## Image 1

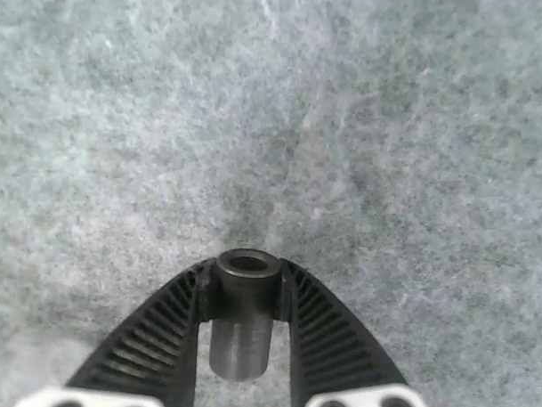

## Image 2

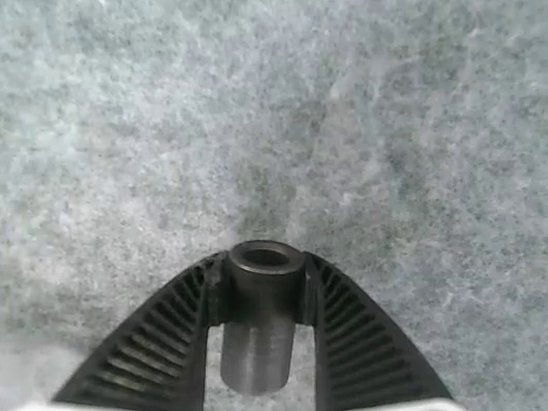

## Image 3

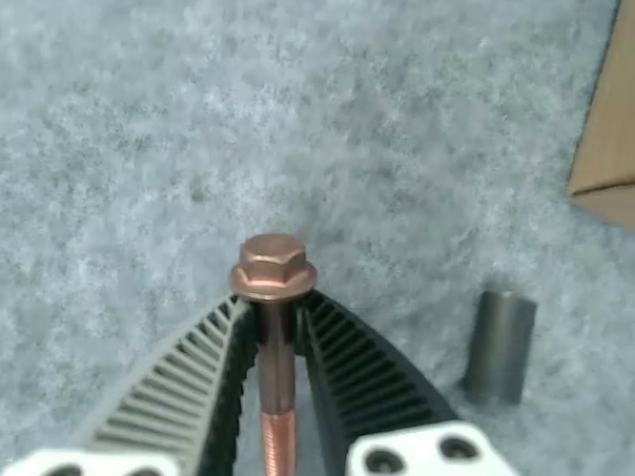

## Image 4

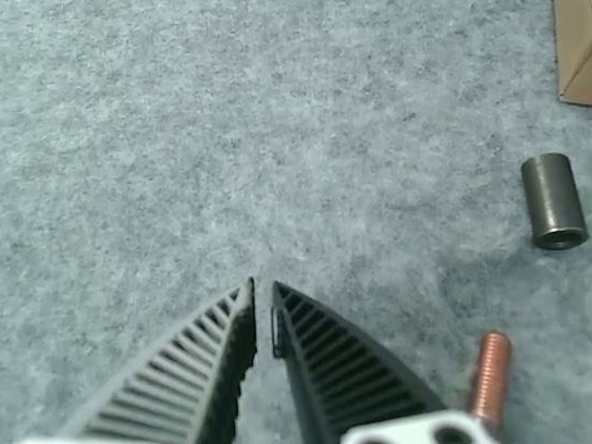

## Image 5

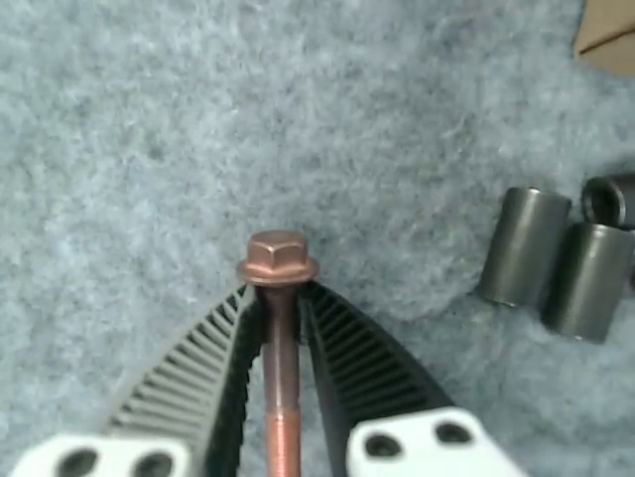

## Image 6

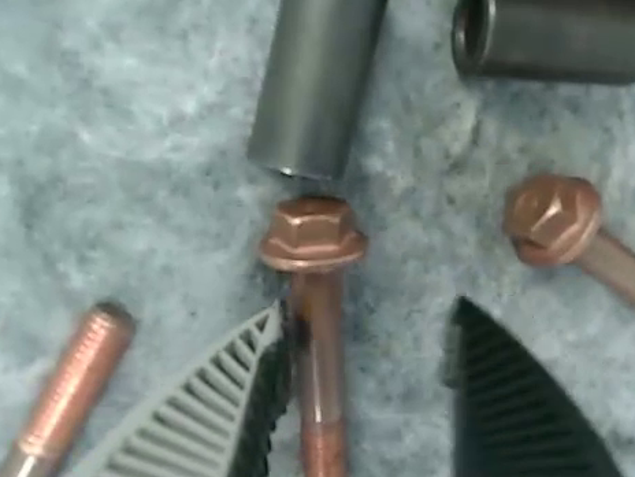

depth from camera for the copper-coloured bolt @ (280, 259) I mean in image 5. 4.3 inches
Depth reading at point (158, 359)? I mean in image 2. 3.5 inches
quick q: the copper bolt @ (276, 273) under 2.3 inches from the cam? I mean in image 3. no
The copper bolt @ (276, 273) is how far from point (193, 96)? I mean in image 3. 2.8 inches
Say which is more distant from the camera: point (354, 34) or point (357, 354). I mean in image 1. point (354, 34)
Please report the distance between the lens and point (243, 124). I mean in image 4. 8.9 inches
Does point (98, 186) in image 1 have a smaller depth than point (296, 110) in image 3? yes
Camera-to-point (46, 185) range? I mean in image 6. 4.7 inches
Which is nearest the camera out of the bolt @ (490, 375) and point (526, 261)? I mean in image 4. the bolt @ (490, 375)
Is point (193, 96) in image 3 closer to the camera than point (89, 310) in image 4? yes
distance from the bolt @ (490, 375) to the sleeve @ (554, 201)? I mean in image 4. 2.7 inches
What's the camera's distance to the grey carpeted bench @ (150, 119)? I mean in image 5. 5.3 inches
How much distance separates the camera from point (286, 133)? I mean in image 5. 5.4 inches
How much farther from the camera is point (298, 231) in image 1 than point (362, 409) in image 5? 2.0 inches
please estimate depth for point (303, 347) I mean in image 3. 4.6 inches
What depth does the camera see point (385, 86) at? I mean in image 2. 4.9 inches
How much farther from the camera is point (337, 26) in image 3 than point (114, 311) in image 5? 0.9 inches
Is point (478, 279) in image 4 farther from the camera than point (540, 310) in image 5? yes
